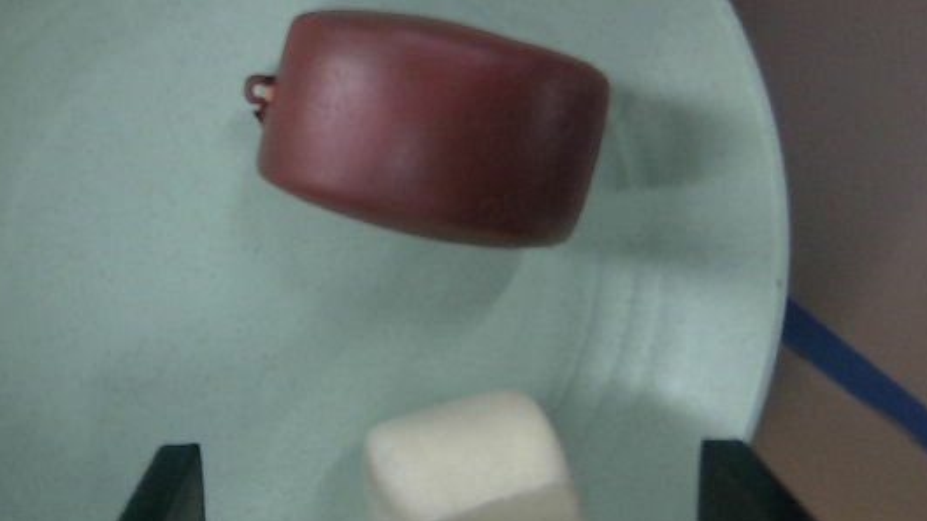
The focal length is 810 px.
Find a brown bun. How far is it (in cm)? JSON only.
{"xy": [431, 127], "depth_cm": 12.9}
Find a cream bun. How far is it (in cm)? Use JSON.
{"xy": [480, 490], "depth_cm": 13.9}
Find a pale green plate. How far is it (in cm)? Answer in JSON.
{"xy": [11, 272], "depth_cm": 15.1}
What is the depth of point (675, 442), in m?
0.17
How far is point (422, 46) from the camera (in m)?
0.13
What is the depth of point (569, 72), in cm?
13.4
